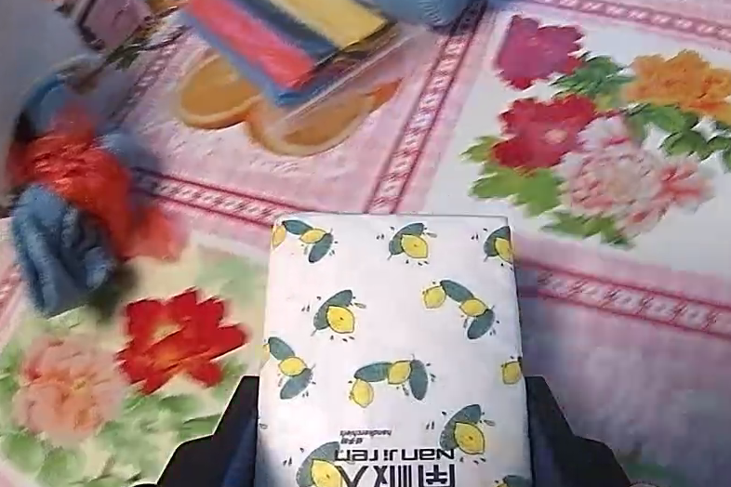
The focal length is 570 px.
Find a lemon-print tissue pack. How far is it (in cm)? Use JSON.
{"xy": [392, 454], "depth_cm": 9.8}
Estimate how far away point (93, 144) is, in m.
0.170
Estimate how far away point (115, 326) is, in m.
0.162
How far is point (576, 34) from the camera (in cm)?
19.8
